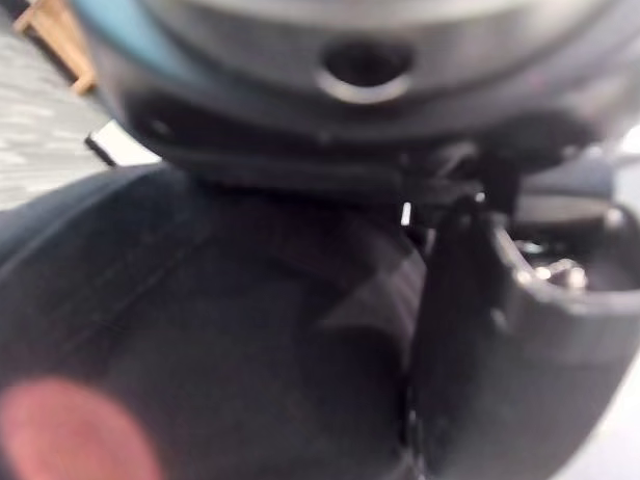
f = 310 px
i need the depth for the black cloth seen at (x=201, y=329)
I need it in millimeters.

The black cloth seen at (x=201, y=329) is at a depth of 78 mm.

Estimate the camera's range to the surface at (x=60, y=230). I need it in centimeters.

The distance between the lens and the surface at (x=60, y=230) is 9.0 cm.

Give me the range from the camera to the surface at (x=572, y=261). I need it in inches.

The surface at (x=572, y=261) has a depth from the camera of 2.0 in.

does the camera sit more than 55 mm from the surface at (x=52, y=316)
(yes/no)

Yes.

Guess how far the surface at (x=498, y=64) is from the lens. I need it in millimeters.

Along the camera's viewing axis, the surface at (x=498, y=64) is 43 mm out.

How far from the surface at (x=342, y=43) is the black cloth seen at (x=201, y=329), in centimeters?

The direct distance between the black cloth seen at (x=201, y=329) and the surface at (x=342, y=43) works out to 6.8 cm.

